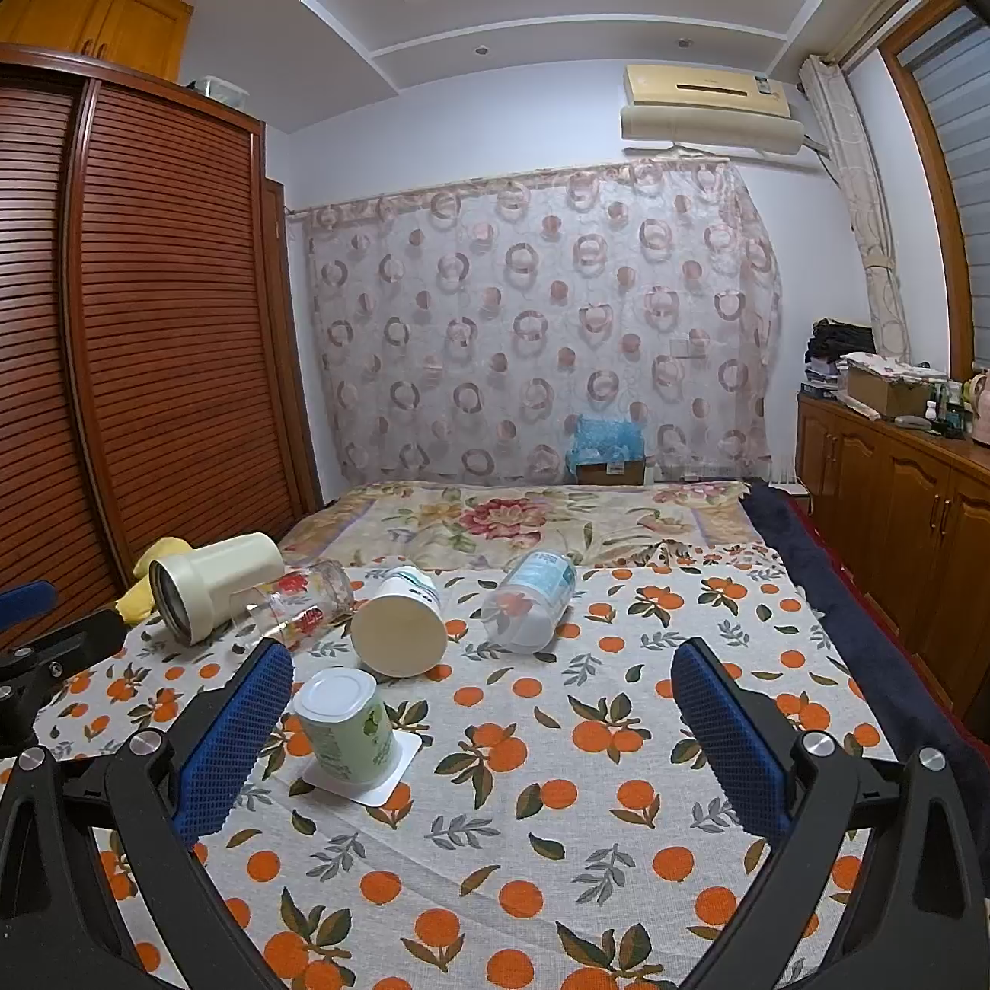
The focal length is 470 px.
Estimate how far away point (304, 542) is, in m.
1.171
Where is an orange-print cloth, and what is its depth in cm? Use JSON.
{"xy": [562, 840], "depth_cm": 19.7}
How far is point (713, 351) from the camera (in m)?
1.875
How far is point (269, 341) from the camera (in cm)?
131.9
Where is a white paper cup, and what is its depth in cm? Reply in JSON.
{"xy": [397, 633], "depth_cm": 33.1}
